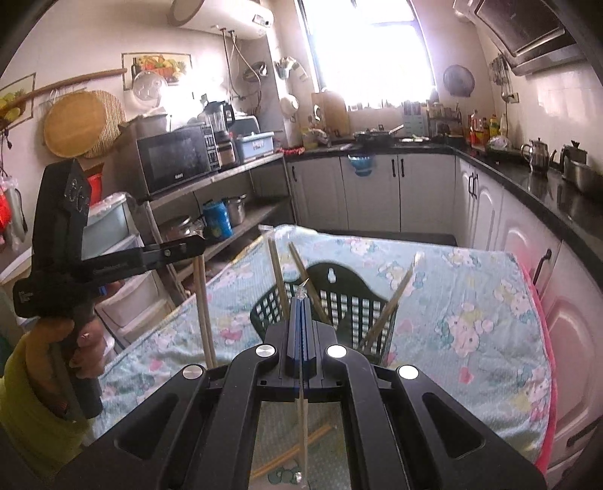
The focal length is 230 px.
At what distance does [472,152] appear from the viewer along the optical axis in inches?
35.56

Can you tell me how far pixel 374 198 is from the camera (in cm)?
158.8

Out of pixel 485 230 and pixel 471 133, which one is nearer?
pixel 485 230

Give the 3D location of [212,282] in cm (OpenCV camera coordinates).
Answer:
(-23.5, 9.2, 59.0)

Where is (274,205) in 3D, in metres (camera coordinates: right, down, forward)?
(-0.183, -0.309, 1.661)

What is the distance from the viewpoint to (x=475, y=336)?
0.924 ft

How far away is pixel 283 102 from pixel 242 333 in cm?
197.6

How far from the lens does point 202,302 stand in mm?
182

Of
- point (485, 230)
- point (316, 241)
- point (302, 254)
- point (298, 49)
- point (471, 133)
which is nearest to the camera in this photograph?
point (302, 254)

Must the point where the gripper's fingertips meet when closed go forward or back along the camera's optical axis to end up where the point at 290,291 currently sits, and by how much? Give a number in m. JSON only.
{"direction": "forward", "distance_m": 0.211}

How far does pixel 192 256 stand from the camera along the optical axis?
18.7 centimetres

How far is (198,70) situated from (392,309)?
1.928 meters

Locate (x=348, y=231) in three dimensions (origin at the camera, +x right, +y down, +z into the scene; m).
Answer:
(0.390, -0.128, 1.813)

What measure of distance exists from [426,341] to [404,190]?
54.12 inches

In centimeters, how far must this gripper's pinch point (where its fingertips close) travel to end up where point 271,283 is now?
42.2

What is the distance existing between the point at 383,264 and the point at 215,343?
1.333ft

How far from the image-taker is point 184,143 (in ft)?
3.070

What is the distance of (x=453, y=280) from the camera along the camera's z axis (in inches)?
16.25

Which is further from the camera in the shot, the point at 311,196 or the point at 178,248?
the point at 311,196

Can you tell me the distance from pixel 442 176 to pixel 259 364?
5.368 ft

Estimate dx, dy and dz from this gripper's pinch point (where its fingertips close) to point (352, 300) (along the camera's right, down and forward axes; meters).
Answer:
(0.066, 0.031, 0.157)

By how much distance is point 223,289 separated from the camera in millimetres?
551

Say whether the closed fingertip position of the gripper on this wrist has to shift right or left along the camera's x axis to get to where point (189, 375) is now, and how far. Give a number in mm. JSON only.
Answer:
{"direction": "left", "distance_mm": 37}

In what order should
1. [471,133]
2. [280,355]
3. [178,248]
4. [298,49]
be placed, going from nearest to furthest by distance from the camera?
[280,355], [178,248], [471,133], [298,49]

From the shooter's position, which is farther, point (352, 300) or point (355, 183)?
point (355, 183)

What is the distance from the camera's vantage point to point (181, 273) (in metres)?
0.973

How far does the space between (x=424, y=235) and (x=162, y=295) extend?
1718mm
